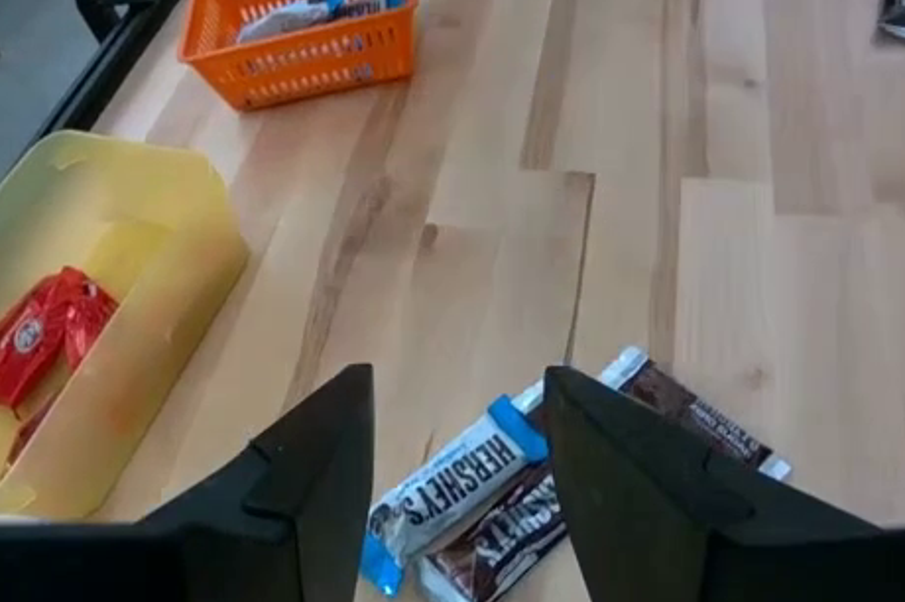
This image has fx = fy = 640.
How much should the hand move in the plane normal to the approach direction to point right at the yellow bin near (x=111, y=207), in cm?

left: 19.1 centimetres; down: 3.5 centimetres

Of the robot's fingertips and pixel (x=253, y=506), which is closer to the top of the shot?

the robot's fingertips

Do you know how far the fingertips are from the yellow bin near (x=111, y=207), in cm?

roughly 34.7 centimetres

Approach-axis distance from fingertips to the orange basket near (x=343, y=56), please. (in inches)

roughly 12.9 inches

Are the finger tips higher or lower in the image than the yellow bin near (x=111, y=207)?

lower

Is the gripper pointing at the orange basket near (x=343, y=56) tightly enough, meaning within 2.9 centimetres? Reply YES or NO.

NO

